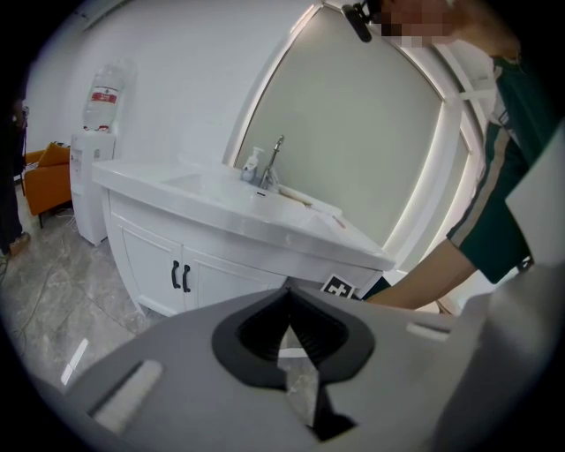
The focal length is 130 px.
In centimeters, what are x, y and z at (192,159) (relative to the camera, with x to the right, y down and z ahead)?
(-50.5, -35.9, 59.6)

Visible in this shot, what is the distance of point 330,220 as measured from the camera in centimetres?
70.0

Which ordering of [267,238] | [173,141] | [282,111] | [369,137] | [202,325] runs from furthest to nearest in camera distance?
1. [369,137]
2. [282,111]
3. [173,141]
4. [267,238]
5. [202,325]

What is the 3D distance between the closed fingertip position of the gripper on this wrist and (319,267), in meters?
0.266

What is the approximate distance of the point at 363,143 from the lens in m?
0.794

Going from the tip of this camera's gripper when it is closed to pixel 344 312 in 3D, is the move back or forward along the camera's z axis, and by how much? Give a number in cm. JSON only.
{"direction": "back", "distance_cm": 4.8}

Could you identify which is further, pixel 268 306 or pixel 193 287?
pixel 193 287

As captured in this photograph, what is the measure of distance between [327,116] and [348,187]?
0.517 m

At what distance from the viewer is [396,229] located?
111.2 cm

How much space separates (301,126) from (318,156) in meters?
0.224

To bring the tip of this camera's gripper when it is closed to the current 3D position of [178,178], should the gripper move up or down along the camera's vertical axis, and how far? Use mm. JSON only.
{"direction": "up", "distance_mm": 208}

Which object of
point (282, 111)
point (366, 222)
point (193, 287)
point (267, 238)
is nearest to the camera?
point (267, 238)

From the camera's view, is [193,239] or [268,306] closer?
[268,306]

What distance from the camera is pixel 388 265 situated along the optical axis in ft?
1.287

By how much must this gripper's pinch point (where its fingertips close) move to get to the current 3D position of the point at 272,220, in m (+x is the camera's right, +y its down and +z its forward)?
(-0.034, -0.063, 0.166)

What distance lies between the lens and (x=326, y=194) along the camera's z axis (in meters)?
0.923

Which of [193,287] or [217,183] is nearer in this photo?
[193,287]

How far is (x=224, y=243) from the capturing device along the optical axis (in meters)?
0.297

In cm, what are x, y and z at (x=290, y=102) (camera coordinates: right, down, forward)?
(3.8, -77.6, 66.7)

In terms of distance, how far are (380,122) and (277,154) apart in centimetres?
85.0

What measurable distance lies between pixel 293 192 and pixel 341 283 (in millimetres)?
542

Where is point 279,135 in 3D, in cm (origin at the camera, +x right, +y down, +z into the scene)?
(-3.4, -56.6, 74.6)

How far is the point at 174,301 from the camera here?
0.373 m

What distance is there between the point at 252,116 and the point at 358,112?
73.4cm

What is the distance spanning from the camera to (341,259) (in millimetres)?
336

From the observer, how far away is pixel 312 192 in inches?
35.70

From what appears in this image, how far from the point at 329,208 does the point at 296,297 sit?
77.3 cm
